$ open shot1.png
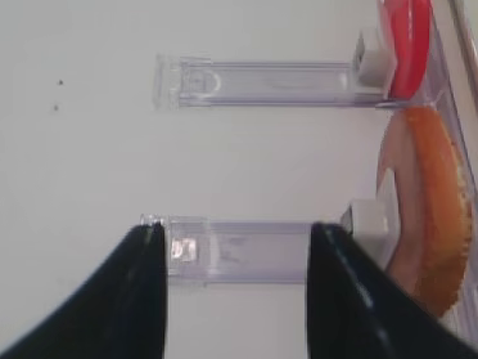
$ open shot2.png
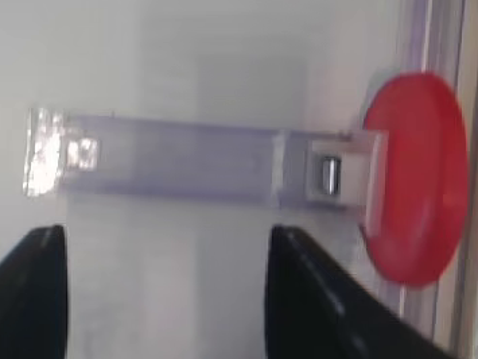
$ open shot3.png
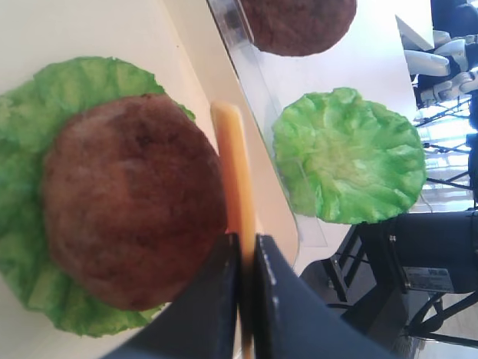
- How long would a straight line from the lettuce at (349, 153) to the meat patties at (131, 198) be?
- 18.3 cm
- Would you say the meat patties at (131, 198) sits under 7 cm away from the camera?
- no
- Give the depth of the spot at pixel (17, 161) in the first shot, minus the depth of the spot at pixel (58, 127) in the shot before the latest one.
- 8.5 cm
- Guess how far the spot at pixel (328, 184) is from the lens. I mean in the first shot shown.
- 36.2 cm
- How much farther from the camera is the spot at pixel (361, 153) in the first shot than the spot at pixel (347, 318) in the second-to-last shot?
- 28.1 cm
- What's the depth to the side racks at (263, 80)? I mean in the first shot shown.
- 39.8 cm
